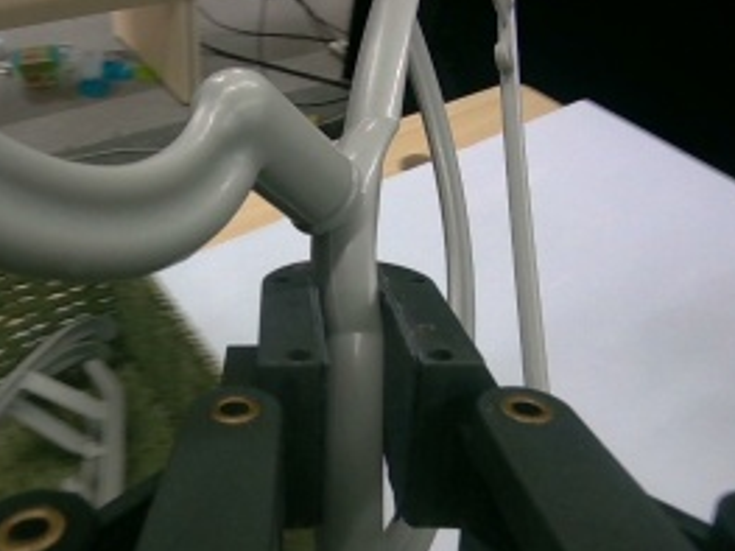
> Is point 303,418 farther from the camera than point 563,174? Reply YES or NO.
NO.
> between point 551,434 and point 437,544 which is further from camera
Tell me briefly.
From the camera's viewpoint, the farther of point 551,434 and point 437,544 is point 437,544.
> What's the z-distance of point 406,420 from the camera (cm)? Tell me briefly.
Point 406,420 has a depth from the camera of 8.1 centimeters.
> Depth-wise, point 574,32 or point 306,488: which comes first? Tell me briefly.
In the depth comparison of point 574,32 and point 306,488, the closer one is point 306,488.
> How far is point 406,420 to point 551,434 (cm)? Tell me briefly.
A straight line from point 406,420 to point 551,434 would be 1.9 centimeters long.
